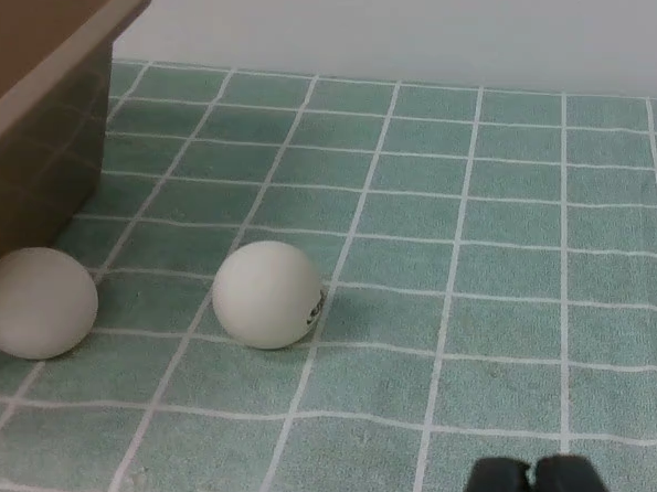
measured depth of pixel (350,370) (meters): 0.372
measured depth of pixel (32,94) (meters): 0.371
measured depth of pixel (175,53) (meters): 0.618
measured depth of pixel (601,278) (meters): 0.415
